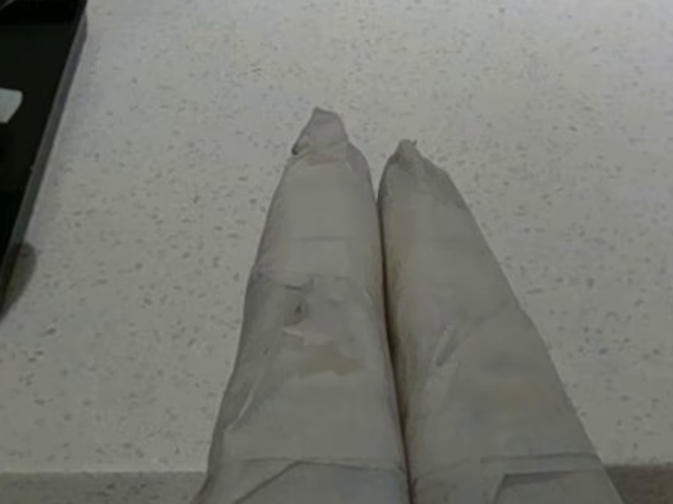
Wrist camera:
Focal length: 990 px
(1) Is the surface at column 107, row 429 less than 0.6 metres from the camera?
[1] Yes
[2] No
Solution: 1
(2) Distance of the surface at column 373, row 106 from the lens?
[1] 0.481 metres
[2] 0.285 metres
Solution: 1
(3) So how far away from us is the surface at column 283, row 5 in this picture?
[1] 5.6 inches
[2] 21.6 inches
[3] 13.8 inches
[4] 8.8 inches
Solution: 2
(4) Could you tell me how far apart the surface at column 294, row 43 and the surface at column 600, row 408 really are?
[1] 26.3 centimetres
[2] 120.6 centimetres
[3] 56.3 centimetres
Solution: 1
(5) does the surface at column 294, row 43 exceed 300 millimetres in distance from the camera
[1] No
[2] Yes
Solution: 2
